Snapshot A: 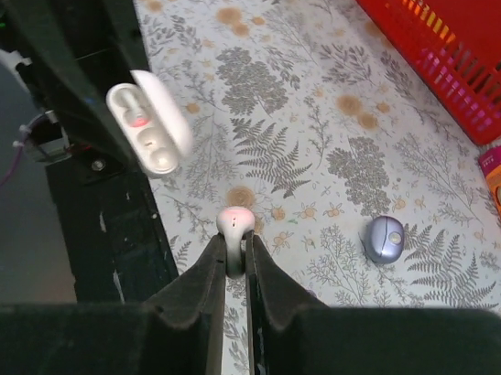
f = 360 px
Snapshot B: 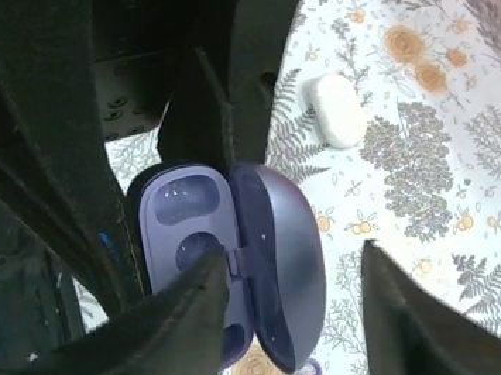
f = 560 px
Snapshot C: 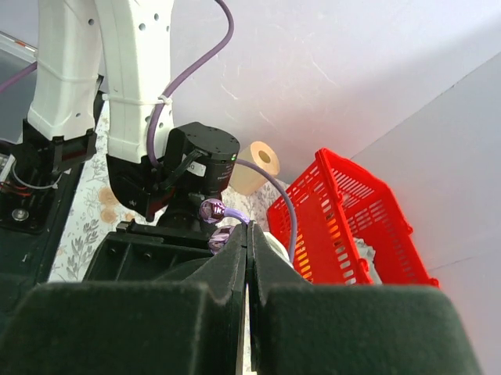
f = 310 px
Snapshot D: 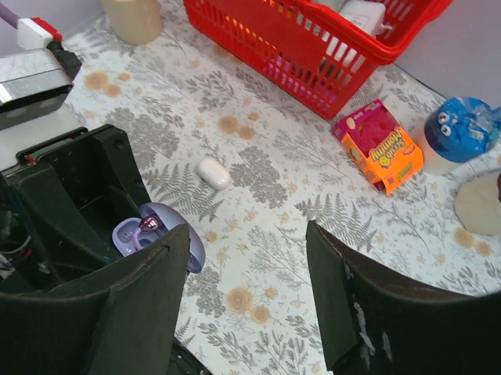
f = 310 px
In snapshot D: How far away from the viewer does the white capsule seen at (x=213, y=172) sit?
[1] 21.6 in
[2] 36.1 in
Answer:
[1] 21.6 in
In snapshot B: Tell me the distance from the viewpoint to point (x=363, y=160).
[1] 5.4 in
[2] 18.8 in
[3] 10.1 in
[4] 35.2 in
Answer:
[2] 18.8 in
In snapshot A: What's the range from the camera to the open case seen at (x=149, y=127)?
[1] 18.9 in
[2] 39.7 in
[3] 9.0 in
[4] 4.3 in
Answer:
[3] 9.0 in
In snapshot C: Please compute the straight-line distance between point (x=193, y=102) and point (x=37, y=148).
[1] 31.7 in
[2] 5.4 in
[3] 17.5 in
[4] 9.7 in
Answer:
[3] 17.5 in
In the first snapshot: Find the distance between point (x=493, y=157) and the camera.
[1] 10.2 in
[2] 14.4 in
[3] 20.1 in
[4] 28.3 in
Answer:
[3] 20.1 in
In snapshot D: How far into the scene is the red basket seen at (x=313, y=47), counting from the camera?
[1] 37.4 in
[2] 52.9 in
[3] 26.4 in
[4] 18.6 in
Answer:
[4] 18.6 in
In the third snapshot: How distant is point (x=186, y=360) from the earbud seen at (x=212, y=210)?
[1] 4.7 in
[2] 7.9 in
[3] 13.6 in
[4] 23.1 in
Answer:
[1] 4.7 in
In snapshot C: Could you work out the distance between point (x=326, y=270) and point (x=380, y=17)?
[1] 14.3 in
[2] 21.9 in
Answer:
[2] 21.9 in
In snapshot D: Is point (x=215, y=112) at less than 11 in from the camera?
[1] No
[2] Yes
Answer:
[1] No
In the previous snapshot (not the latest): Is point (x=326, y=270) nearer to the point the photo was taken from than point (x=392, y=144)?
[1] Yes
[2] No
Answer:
[1] Yes
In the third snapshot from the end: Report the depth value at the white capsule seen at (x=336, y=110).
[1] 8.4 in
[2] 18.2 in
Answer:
[2] 18.2 in
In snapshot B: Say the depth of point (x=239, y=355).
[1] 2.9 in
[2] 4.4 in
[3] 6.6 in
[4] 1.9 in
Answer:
[3] 6.6 in
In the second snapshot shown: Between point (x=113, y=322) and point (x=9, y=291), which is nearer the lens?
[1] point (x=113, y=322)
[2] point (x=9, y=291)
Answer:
[1] point (x=113, y=322)
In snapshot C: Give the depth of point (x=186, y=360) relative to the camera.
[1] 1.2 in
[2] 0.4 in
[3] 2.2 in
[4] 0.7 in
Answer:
[1] 1.2 in
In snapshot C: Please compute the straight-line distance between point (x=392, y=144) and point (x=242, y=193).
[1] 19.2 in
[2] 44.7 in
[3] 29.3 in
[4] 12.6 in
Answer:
[1] 19.2 in
